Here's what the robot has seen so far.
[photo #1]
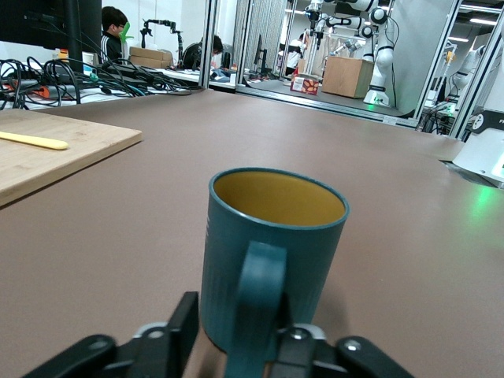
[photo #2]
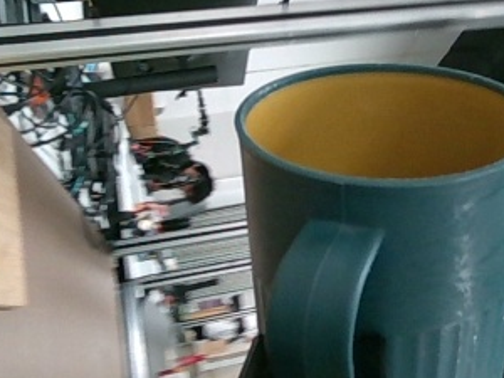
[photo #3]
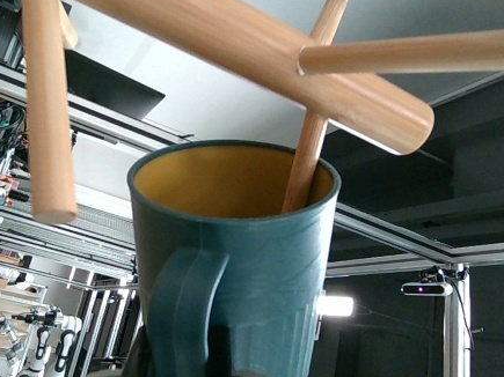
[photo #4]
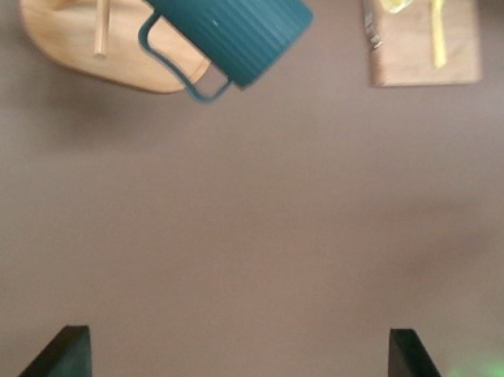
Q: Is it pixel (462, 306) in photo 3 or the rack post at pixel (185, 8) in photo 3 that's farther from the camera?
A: pixel (462, 306) in photo 3
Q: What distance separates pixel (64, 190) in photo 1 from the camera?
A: 33.0 cm
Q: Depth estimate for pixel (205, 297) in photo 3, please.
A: 12.0 cm
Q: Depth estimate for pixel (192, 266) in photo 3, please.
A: 12.5 cm
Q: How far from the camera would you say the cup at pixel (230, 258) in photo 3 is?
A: 13.0 cm
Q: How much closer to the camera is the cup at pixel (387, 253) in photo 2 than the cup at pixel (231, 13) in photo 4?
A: 19.1 cm
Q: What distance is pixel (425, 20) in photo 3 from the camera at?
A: 297.3 cm
